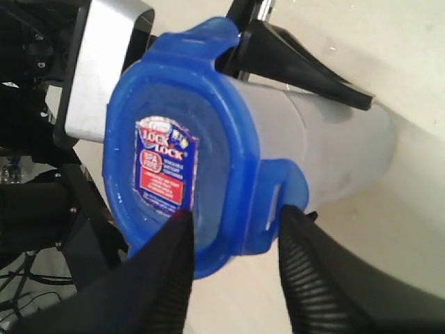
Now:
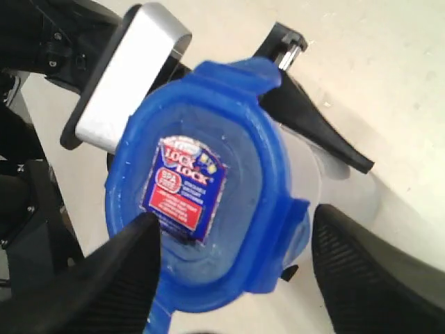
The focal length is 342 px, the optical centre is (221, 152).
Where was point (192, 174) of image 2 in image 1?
[169, 151]
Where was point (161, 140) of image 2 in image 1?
[137, 123]
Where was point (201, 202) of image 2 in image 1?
[181, 177]
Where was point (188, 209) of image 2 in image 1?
[171, 185]
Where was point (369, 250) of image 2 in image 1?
on the gripper
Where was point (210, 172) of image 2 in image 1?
[183, 147]
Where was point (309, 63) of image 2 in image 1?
[305, 8]
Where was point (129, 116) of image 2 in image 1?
[107, 105]
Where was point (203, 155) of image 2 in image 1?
[174, 131]
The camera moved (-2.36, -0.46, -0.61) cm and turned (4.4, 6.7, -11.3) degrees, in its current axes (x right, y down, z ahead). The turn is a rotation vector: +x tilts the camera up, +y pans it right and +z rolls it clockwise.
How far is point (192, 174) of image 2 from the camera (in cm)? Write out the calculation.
In image 1: (169, 151)
Lens distortion: small
Corrected for the turn = (169, 151) rotated by (-4.4, -6.7, 11.3) degrees = (126, 163)
Parallax in x = 126 - 192 = -66 px
Pixels from centre = 126 - 221 = -95 px
Depth = (focal length · move right - pixels from centre · move ahead) / parallax = (342 · (-2.36) - (-95) · (-0.61)) / (-66) = (-807.12 - 57.95) / (-66) = -865.07 / (-66) = 13.1 cm
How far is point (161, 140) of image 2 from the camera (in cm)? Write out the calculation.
In image 1: (137, 123)
Lens distortion: small
Corrected for the turn = (137, 123) rotated by (-4.4, -6.7, 11.3) degrees = (99, 128)
Parallax in x = 99 - 161 = -62 px
Pixels from centre = 99 - 221 = -122 px
Depth = (focal length · move right - pixels from centre · move ahead) / parallax = (342 · (-2.36) - (-122) · (-0.61)) / (-62) = (-807.12 - 74.42) / (-62) = -881.54 / (-62) = 14.2 cm
